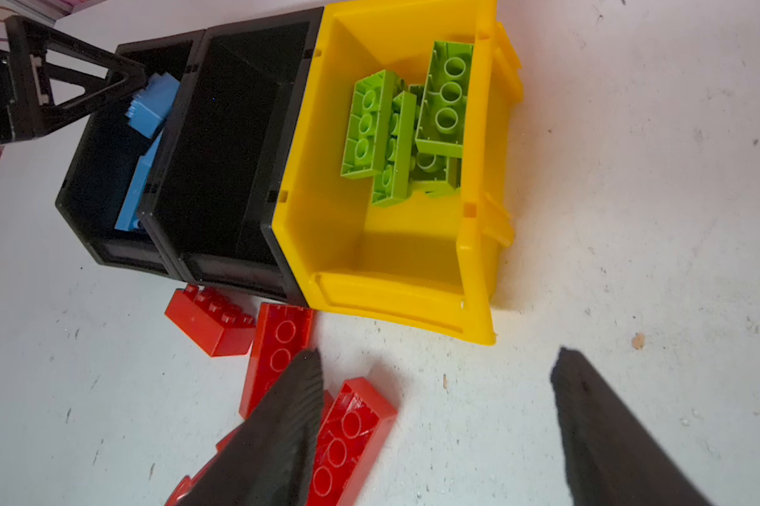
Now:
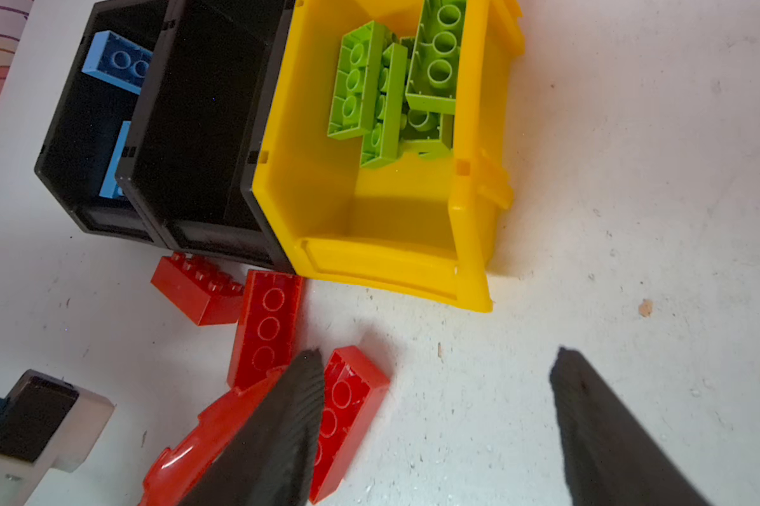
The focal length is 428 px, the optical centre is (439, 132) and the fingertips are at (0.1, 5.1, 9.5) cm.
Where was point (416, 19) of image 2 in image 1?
[424, 69]
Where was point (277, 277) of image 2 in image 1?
[288, 309]
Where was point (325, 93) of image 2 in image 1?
[339, 136]
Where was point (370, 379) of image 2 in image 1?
[379, 410]
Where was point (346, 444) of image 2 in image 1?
[355, 474]
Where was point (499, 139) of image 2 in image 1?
[500, 181]
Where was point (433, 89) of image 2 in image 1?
[440, 135]
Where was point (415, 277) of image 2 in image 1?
[422, 311]
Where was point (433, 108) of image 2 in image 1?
[440, 151]
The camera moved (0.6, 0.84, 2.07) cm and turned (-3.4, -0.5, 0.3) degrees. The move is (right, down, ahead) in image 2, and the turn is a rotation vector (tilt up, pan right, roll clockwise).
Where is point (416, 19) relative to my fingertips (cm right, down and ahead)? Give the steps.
In image 1: (424, 69)
Lens distortion: small, but non-square pixels can throw off triangulation
Depth: about 28.6 cm
Right of the camera: about -1.5 cm
Down from the camera: about -7.1 cm
Offset = (right, down, depth) - fingertips = (-1.5, -7.1, 28.6) - (0.1, 5.1, 9.5) = (-1.6, -12.2, 19.1) cm
Between the fingers? no
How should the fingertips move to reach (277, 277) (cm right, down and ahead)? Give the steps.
In image 1: (288, 309)
Lens distortion: small
Without the rotation = (288, 309) rotated by (3.4, 0.5, -0.3) degrees = (296, 280)
Disparity in x = 296 - 277 = 19 px
Pixels from centre = 296 - 439 = -143 px
Depth = (focal length * move right - pixels from centre * move ahead) / disparity = (428 * 0.6 - (-143) * 2.07) / 19 = (256.8 - (-296.01)) / 19 = 552.81 / 19 = 29.1 cm
Right of the camera: about -11.0 cm
Down from the camera: about 9.2 cm
Offset = (right, down, depth) - fingertips = (-11.0, 9.2, 29.1) - (0.1, 5.1, 9.5) = (-11.1, 4.1, 19.6) cm
Between the fingers? no
